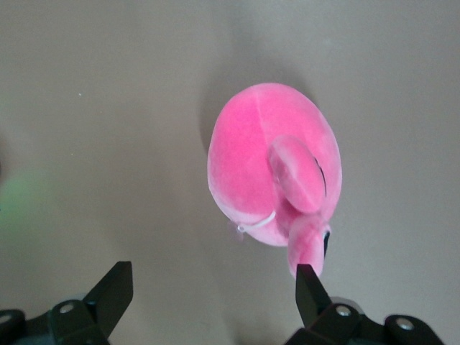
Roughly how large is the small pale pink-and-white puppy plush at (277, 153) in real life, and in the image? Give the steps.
Real size ≈ 15.8 cm
Endpoints: (258, 240), (293, 88)
Size in pixels = √((293 − 258)² + (240 − 88)²) = 156 px
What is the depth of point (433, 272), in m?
0.405
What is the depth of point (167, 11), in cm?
34.1
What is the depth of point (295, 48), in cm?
33.6
